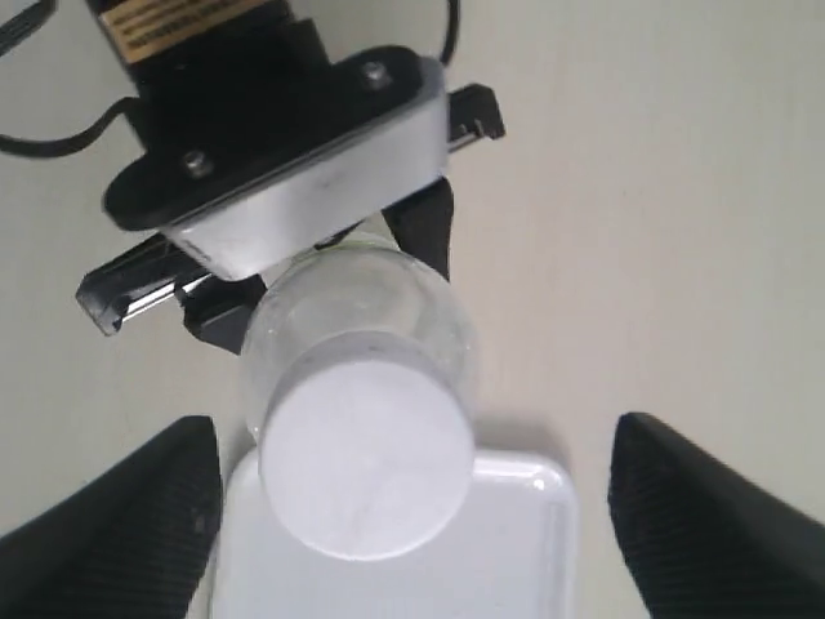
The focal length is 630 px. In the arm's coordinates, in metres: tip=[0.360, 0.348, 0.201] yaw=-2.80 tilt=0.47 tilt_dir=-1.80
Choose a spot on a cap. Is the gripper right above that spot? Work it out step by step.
Cap: at (364, 445)
Going straight down, the gripper lands at: (418, 461)
Error right in the picture ≈ -0.013 m
Error up in the picture ≈ 0.006 m
Picture right, in the arm's axes = (cos(yaw), sin(yaw)) = (cos(-2.80), sin(-2.80)) = (-0.942, -0.335)
Picture up, in the arm's axes = (-sin(yaw), cos(yaw)) = (0.335, -0.942)
Move = error right × picture right + error up × picture up = -0.013 × (-0.942, -0.335) + 0.006 × (0.335, -0.942) = (0.014, -0.001) m
New position = tip + move = (0.360, 0.348) + (0.014, -0.001) = (0.374, 0.347) m
Distance to move = √(0.014² + (-0.001)²) = 0.014 m
Lined up (within 0.02 m)? 0.014 < 0.02, so yes
